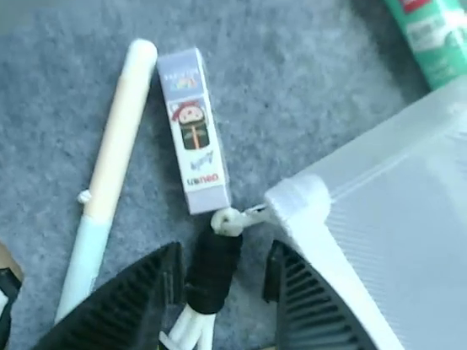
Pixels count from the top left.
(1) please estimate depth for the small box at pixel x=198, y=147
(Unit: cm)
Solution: 14.1 centimetres or so.
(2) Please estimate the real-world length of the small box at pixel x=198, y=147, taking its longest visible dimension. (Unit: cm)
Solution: I make the small box at pixel x=198, y=147 about 6.0 centimetres.
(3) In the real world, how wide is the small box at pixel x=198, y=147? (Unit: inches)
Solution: Just about 0.6 inches.
